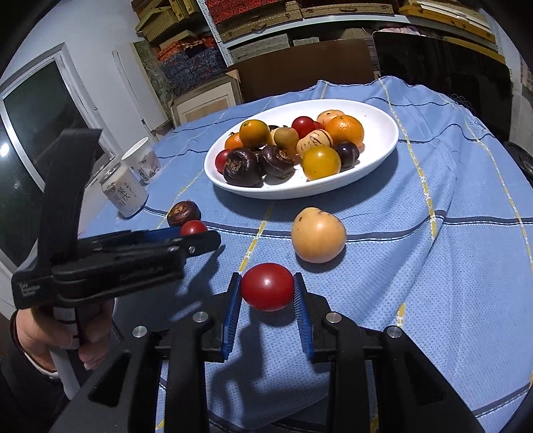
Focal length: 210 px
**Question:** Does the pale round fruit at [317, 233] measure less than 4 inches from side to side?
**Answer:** yep

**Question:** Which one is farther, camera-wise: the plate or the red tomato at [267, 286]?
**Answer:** the plate

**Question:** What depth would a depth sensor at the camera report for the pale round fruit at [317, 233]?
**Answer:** roughly 5.3 inches

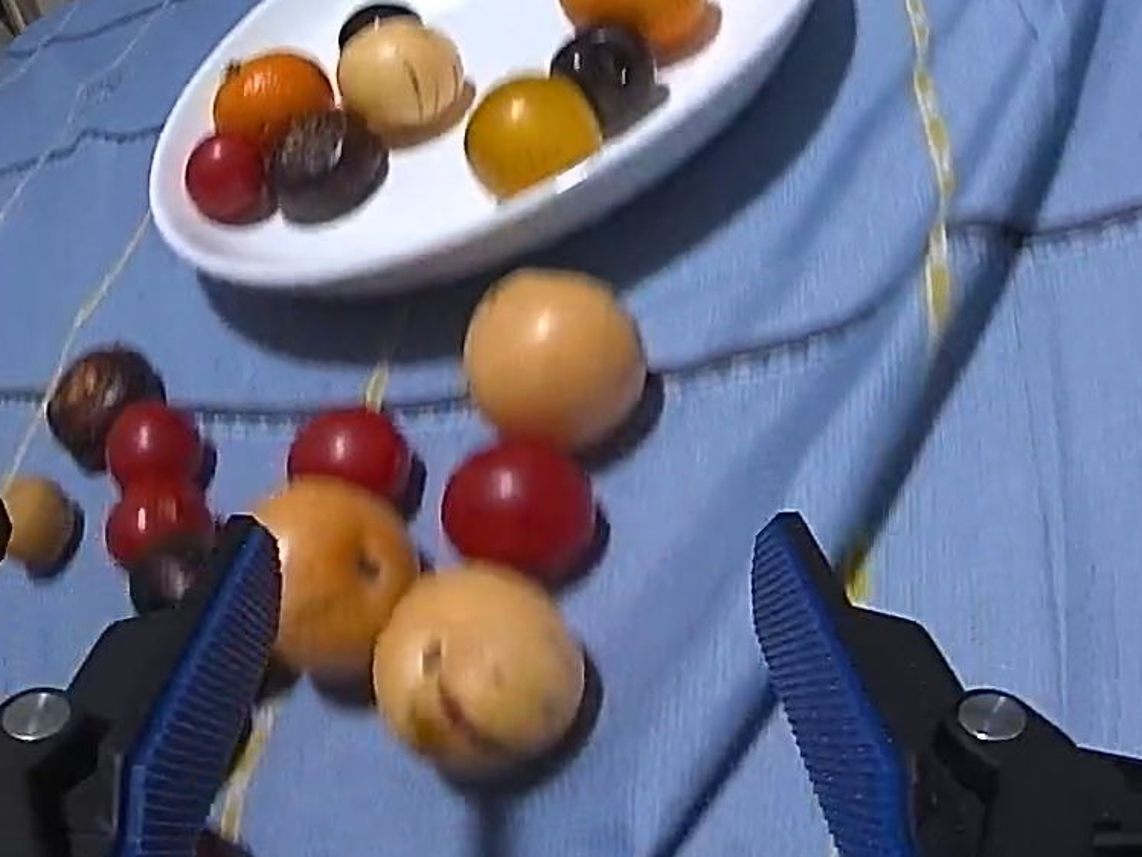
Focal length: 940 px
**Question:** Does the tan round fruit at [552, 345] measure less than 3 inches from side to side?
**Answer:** yep

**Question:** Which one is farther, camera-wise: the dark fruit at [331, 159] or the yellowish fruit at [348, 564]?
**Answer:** the dark fruit

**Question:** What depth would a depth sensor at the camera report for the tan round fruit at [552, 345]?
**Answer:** roughly 7.8 inches

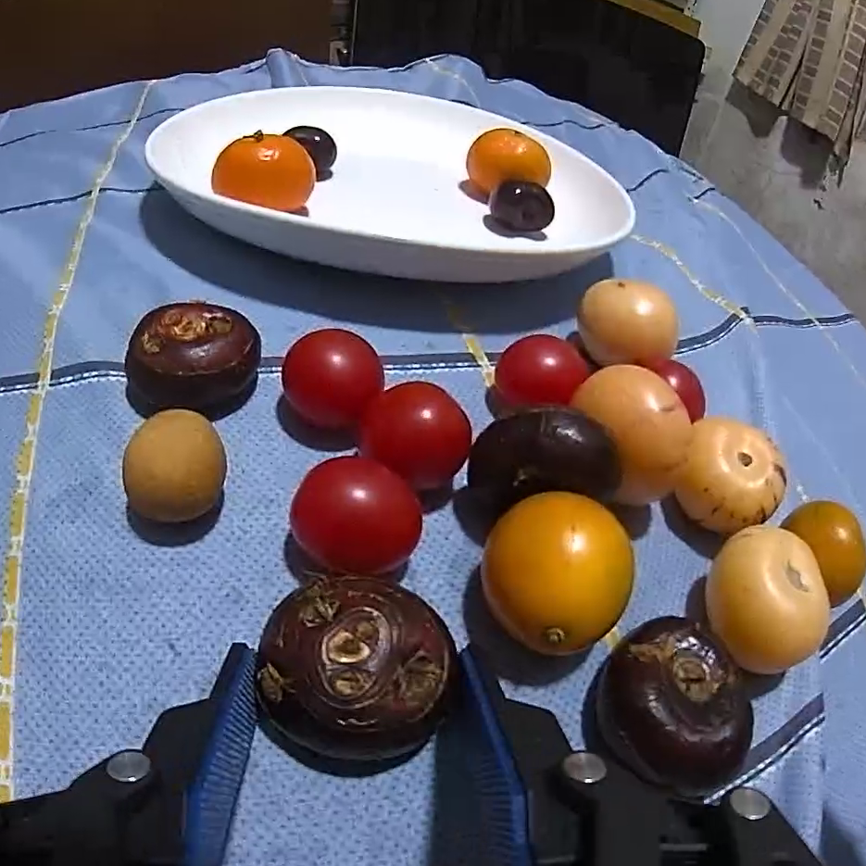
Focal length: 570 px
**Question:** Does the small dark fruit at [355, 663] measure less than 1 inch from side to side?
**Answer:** nope

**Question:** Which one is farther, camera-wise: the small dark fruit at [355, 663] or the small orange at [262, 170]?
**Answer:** the small orange

